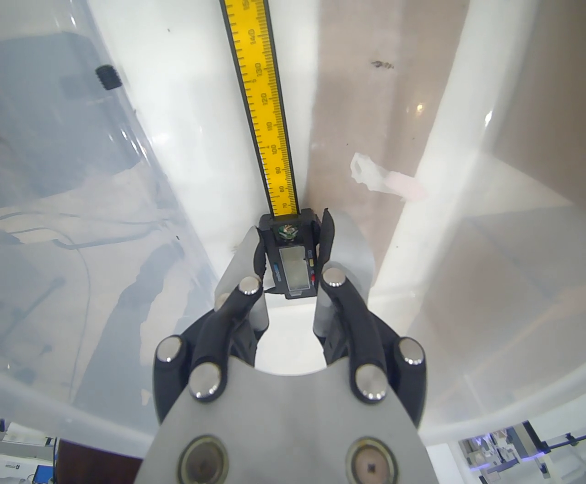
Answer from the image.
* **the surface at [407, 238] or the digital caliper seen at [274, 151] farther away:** the surface at [407, 238]
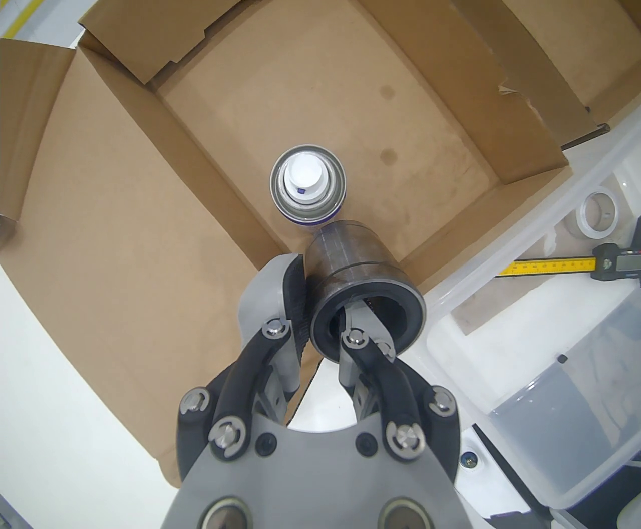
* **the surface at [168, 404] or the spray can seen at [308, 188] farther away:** the surface at [168, 404]
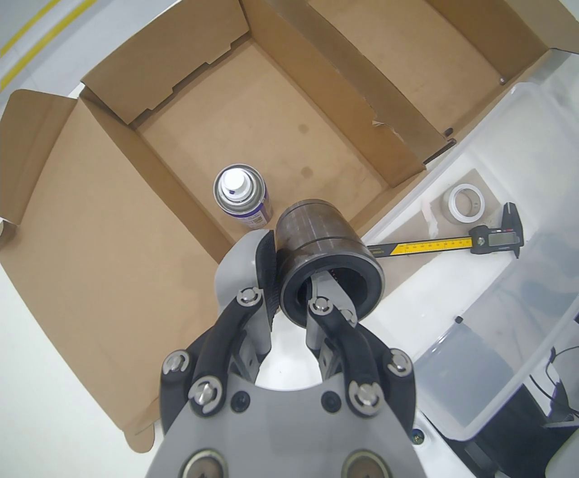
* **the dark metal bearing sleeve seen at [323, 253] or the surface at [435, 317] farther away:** the surface at [435, 317]
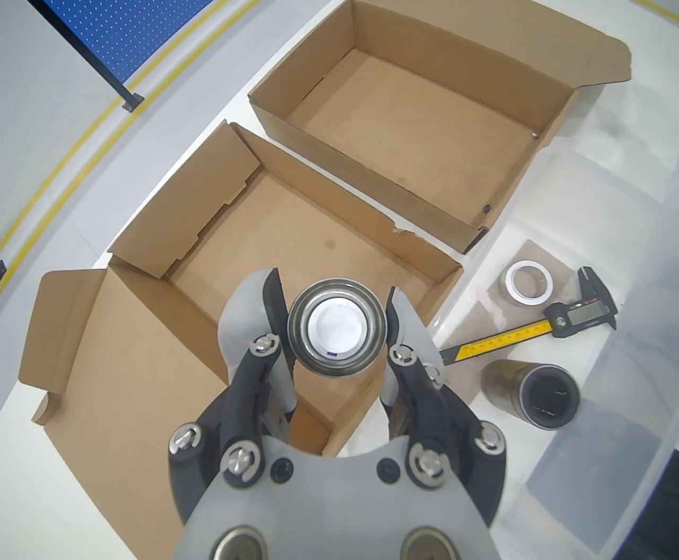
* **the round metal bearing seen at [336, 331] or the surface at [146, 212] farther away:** the surface at [146, 212]
